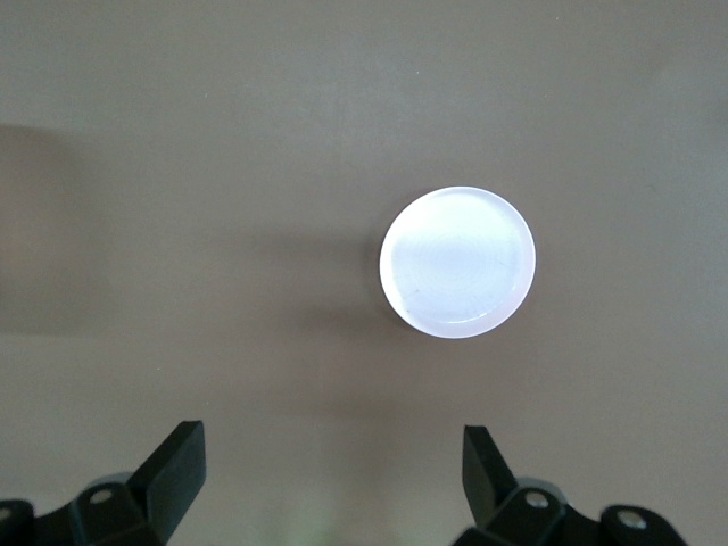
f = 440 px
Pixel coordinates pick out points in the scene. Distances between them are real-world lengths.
The straight-line distance between the point at (704, 131) and the point at (391, 274) is 396 mm.
The depth at the point at (221, 126) is 507 mm.
The estimated depth of the point at (297, 298) from the camera is 555 mm.
The point at (391, 274) sits 533 mm from the camera.
In this image, the depth of the point at (226, 272) is roughly 548 mm.
The camera is separated from the point at (678, 374) by 574 mm.
